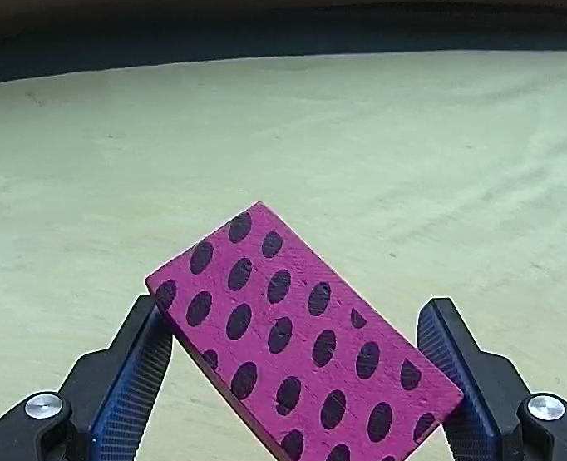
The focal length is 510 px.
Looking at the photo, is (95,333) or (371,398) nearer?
(371,398)

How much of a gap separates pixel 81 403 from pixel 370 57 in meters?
0.316

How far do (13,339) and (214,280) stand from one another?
0.449 ft

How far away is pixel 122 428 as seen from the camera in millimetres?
83

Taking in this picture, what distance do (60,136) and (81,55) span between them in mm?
109

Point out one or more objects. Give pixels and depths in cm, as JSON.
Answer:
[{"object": "pale green cloth-covered table", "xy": [374, 158], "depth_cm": 25.8}]

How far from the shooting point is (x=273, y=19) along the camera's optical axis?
0.391 meters

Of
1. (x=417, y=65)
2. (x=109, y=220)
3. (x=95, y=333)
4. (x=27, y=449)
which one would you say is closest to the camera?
(x=27, y=449)

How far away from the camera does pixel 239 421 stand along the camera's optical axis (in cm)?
16.1

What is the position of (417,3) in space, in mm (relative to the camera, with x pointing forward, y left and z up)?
(421, -123, 205)

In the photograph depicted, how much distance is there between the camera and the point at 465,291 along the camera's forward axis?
0.644ft

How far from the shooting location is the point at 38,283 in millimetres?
204

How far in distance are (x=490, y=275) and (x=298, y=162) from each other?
0.365 ft

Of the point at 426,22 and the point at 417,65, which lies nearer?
the point at 417,65

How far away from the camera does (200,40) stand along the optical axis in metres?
0.367

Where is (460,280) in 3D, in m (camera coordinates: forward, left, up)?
(0.201, -0.073, -0.021)

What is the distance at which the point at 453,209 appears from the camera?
229 millimetres

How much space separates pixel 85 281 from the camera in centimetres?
20.5
